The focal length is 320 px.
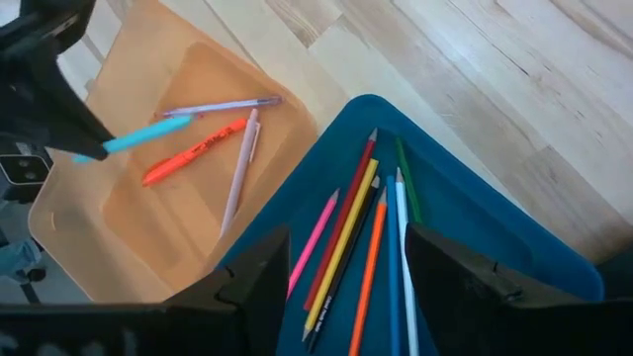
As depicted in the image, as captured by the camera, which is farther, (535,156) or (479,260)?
(535,156)

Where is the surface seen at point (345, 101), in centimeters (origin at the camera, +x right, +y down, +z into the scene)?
(2.6, -7.0, 28.5)

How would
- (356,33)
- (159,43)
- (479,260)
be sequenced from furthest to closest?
(159,43) → (356,33) → (479,260)

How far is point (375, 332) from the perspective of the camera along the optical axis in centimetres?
27.3

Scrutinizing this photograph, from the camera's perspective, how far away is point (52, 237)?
311 mm

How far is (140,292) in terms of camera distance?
34.9 cm

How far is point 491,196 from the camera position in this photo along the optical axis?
0.21 meters

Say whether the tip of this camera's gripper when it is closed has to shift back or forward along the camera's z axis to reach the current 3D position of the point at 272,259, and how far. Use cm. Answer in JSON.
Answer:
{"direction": "back", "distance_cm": 3.1}

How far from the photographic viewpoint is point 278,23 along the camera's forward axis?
0.993 feet

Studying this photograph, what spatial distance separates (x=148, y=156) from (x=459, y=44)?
1.061ft

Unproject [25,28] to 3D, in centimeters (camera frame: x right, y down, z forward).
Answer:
(-19.0, -9.9, 20.8)

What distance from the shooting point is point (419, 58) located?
0.27 metres

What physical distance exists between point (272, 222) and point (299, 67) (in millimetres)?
144

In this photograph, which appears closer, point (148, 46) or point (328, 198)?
point (328, 198)

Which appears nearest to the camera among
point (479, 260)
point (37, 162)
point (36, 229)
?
point (479, 260)

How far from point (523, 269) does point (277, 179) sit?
0.21 metres

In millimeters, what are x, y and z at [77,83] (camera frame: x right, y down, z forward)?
(-285, -115, 379)

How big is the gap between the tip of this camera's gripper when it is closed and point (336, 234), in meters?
0.17

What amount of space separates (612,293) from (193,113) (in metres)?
0.37

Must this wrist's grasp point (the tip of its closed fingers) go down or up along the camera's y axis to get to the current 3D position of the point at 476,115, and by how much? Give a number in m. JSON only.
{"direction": "up", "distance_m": 0.070}

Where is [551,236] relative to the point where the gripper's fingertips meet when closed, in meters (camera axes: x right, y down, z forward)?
(0.125, 0.014, 0.074)

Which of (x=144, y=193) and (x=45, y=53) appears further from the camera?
(x=144, y=193)

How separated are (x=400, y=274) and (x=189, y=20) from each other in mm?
324

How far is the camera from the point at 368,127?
0.881 ft

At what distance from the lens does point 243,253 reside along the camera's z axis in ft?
0.27

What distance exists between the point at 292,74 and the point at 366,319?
23.0cm

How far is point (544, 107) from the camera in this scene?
0.785 ft
